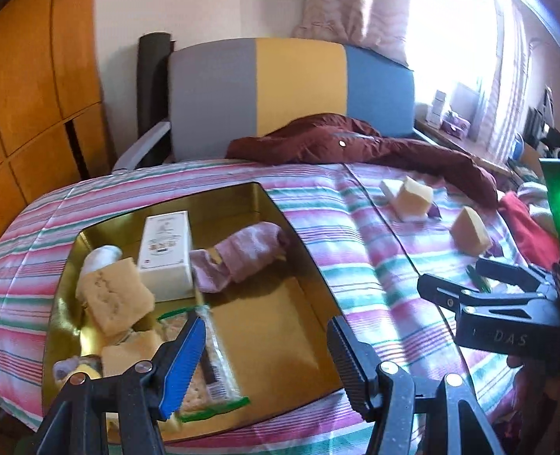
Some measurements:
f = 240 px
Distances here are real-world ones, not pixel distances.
spatial distance the spot at pixel (377, 229) to the spot at pixel (248, 88): 32 inches.
depth to the spot at pixel (375, 280): 11 inches.
Euclidean the spot at pixel (375, 280)–the spot at pixel (317, 204): 6 inches.
distance camera to the spot at pixel (317, 204): 15 inches.
